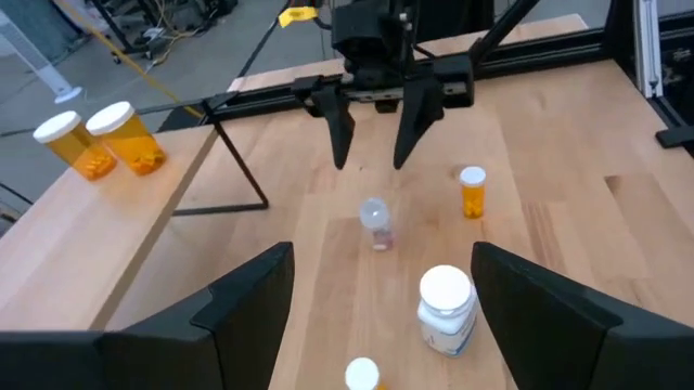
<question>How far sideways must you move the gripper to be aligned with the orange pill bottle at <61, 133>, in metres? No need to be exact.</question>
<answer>Just about 0.30 m to the left.</answer>
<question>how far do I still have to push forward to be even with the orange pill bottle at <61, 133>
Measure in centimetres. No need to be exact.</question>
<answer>Roughly 25 cm.</answer>
